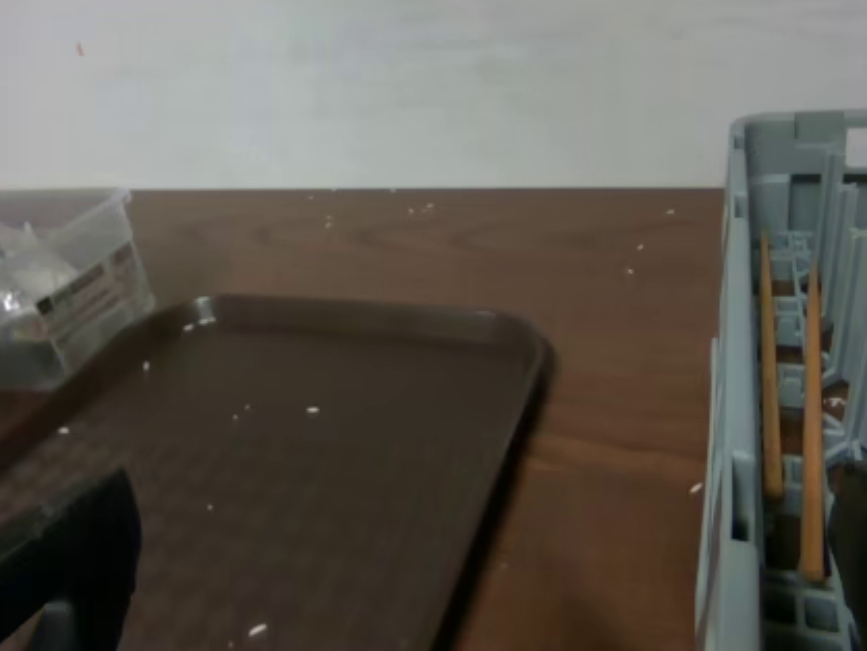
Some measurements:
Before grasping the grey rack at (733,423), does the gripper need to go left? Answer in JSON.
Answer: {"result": false}
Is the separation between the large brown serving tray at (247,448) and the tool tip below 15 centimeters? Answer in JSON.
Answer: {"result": false}
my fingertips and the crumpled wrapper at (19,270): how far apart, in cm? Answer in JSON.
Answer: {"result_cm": 42.9}
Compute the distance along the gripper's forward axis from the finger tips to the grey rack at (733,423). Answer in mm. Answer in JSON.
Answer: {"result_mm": 96}
